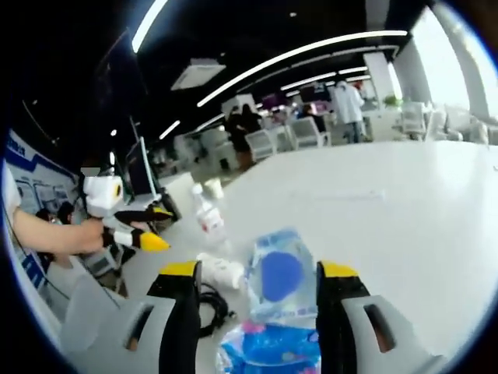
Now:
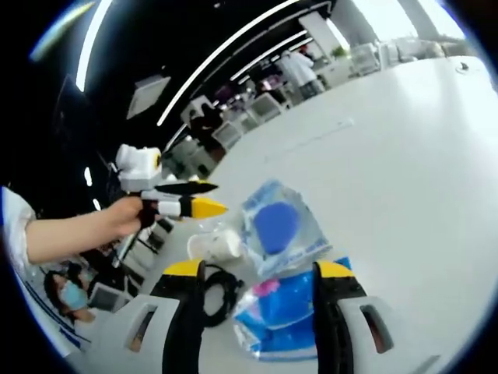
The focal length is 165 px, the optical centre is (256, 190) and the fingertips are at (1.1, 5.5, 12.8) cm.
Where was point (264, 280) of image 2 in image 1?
[255, 322]
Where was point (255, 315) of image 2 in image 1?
[237, 348]
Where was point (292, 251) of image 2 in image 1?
[287, 306]
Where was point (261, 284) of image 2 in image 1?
[251, 324]
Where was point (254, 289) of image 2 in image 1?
[243, 326]
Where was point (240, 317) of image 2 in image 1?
[224, 345]
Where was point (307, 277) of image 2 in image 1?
[291, 333]
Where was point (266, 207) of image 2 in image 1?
[277, 253]
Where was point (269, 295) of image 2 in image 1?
[254, 335]
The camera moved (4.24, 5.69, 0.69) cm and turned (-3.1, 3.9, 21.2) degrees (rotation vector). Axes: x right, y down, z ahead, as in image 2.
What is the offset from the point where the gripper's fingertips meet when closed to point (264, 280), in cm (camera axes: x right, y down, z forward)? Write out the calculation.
In image 1: (255, 322)
Lens distortion: too large to triangulate
Depth ≈ 19.7 cm
Right of the camera ≈ 1.1 cm
Down from the camera ≈ 12.1 cm
Offset = (right, down, depth) − fingertips = (1.1, 12.1, 19.7) − (1.1, 5.5, 12.8) = (0.0, 6.6, 6.9) cm
If I closed now, would that point be between the fingertips? no
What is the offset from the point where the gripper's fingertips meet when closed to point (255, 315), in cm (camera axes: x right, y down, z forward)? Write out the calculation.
In image 1: (237, 348)
Lens distortion: too large to triangulate
Depth ≈ 14.5 cm
Right of the camera ≈ -0.1 cm
Down from the camera ≈ 14.0 cm
Offset = (right, down, depth) − fingertips = (-0.1, 14.0, 14.5) − (1.1, 5.5, 12.8) = (-1.2, 8.5, 1.7) cm
If I closed now, would that point be between the fingertips? no
